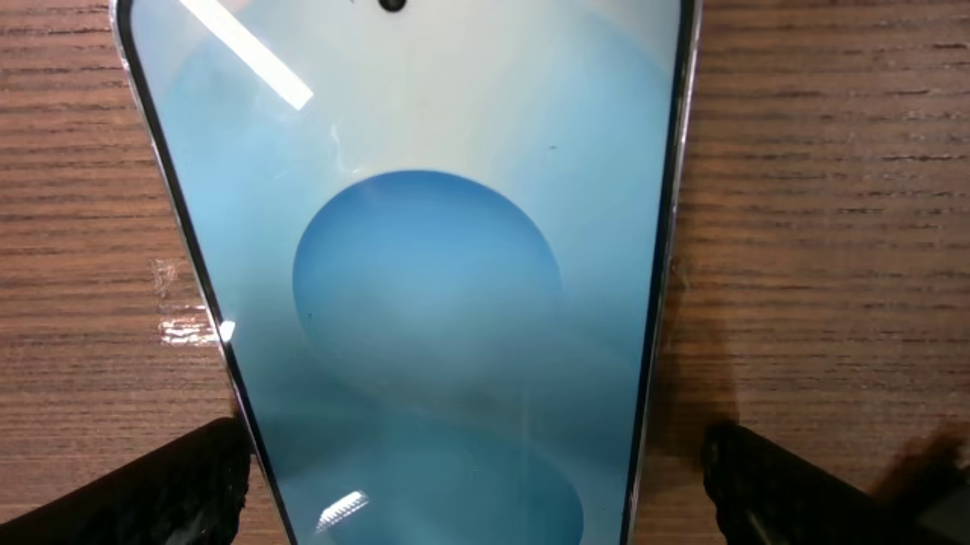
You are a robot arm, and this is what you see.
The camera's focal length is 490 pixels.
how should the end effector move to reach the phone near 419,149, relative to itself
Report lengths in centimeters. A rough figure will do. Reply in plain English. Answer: The hand-frame displacement from the fingertips to the phone near 419,149 is 1 centimetre to the left, 6 centimetres up and 0 centimetres back.
